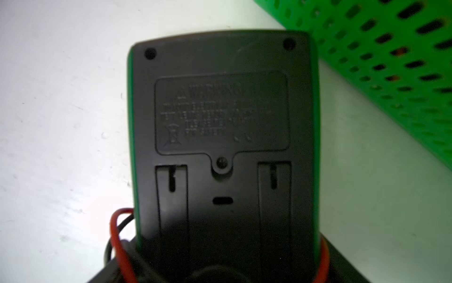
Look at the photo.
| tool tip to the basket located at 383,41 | 0.113 m. |
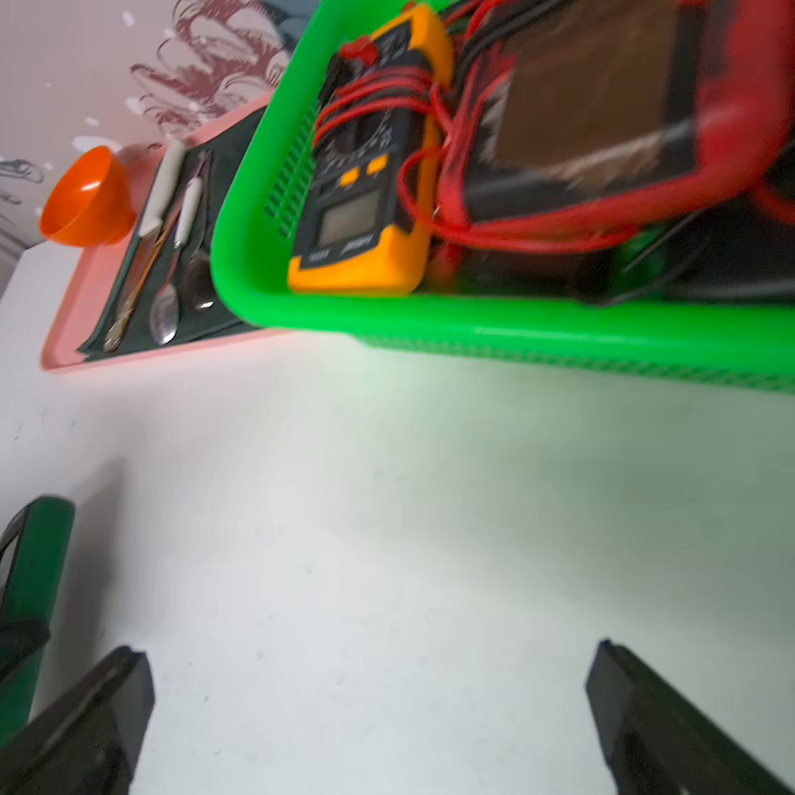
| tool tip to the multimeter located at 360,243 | 0.164 m. |
